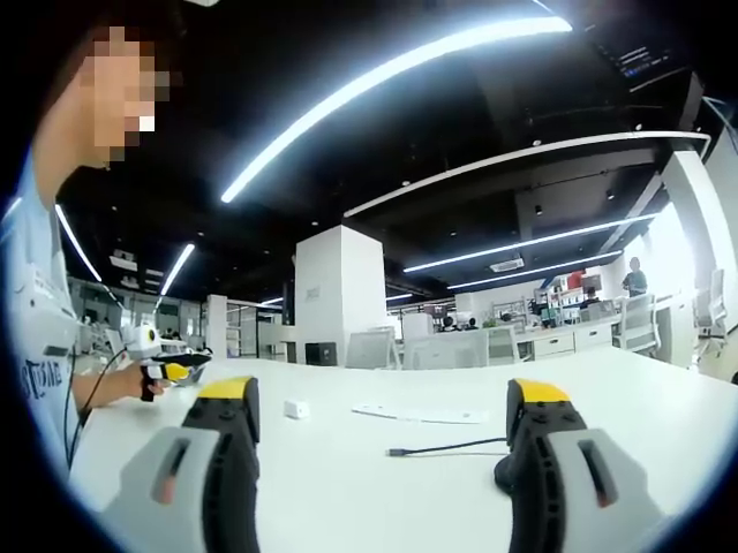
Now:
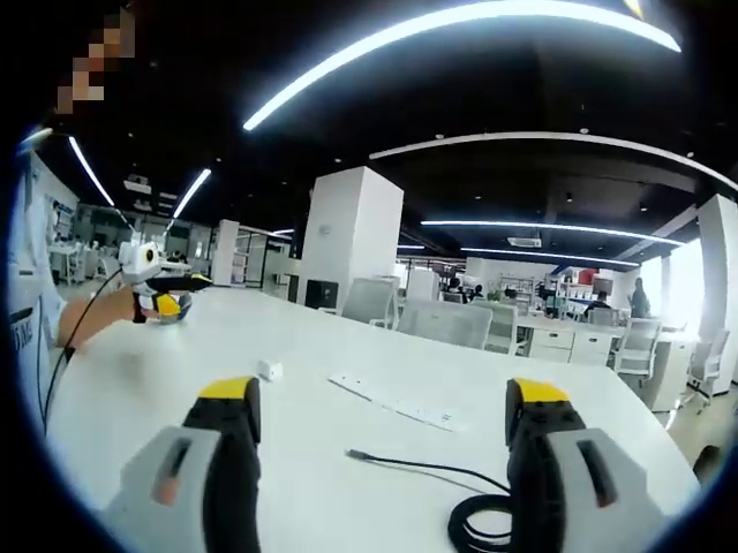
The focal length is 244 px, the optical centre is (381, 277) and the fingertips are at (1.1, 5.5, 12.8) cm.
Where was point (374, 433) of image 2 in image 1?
[405, 438]
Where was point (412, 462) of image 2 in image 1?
[448, 446]
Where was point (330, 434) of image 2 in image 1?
[364, 446]
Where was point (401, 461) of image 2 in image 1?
[438, 448]
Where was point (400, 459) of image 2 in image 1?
[436, 447]
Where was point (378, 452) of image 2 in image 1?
[414, 447]
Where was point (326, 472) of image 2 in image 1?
[372, 471]
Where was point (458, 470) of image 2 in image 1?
[494, 440]
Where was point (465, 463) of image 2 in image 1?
[497, 436]
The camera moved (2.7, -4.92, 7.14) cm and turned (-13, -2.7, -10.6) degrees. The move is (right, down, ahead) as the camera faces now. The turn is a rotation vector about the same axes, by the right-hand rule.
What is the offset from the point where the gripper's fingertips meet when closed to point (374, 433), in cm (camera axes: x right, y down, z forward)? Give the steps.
Match in image 1: (405, 438)
Lens distortion: large, but it has little effect on this depth
Corrected for the turn = (405, 438) rotated by (13, 2.7, 10.6) degrees = (391, 371)
Shift in y = 371 - 433 = -62 px
Pixels from centre = 371 - 277 = 94 px
Depth = (focal length · move down - pixels from centre · move ahead) / shift = (244 · (-4.92) - 94 · 7.14) / (-62) = (-1200.48 - 671.16) / (-62) = -1871.64 / (-62) = 30.2 cm
Right of the camera ≈ -1.1 cm
Down from the camera ≈ 22.8 cm
Offset = (right, down, depth) - fingertips = (-1.1, 22.8, 30.2) - (1.1, 5.5, 12.8) = (-2.2, 17.3, 17.4) cm
If I closed now, would that point be between the fingertips? no
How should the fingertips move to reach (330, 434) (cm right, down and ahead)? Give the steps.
Match in image 1: (364, 446)
Lens distortion: large, but it has little effect on this depth
Corrected for the turn = (364, 446) rotated by (13, 2.7, 10.6) degrees = (354, 370)
Shift in y = 370 - 434 = -64 px
Pixels from centre = 370 - 277 = 93 px
Depth = (focal length · move down - pixels from centre · move ahead) / shift = (244 · (-4.92) - 93 · 7.14) / (-64) = (-1200.48 - 664.02) / (-64) = -1864.5 / (-64) = 29.1 cm
Right of the camera ≈ -7.3 cm
Down from the camera ≈ 22.6 cm
Offset = (right, down, depth) - fingertips = (-7.3, 22.6, 29.1) - (1.1, 5.5, 12.8) = (-8.4, 17.1, 16.3) cm
If I closed now, would that point be between the fingertips? no
